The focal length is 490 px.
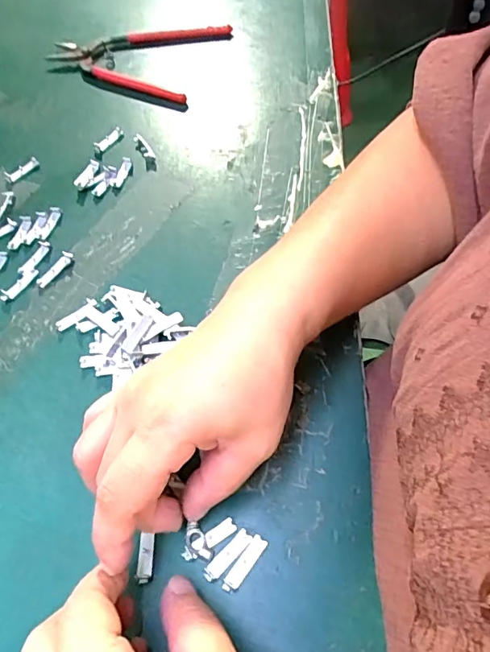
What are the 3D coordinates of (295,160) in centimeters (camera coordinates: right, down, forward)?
(3.9, -12.7, 37.7)

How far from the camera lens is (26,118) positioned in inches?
16.78

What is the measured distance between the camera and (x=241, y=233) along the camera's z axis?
1.133ft

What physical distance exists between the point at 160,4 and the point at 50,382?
1.356 feet

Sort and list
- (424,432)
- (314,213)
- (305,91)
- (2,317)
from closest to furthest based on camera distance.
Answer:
1. (424,432)
2. (314,213)
3. (2,317)
4. (305,91)

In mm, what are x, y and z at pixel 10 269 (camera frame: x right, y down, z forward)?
(-163, -39, 342)

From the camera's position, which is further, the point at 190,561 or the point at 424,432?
the point at 190,561

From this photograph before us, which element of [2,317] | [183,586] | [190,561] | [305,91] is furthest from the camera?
[305,91]

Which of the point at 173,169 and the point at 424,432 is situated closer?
the point at 424,432

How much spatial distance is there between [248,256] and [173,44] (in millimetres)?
256

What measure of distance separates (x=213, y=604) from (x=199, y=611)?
35 millimetres

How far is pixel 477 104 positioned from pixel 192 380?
0.663 ft

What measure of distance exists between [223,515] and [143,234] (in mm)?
201

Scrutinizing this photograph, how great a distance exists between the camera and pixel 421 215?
268 millimetres

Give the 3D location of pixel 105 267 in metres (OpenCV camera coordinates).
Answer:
(-0.096, -0.040, 0.340)

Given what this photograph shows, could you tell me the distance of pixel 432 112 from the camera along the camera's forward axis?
0.873ft

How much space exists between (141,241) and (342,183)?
14.7 cm

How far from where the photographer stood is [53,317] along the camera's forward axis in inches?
12.71

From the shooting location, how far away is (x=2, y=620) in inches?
9.40

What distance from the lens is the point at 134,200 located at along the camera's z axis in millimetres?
369

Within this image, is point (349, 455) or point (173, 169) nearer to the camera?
point (349, 455)

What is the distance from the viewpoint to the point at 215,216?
0.36 metres

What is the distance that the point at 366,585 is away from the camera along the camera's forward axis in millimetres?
234
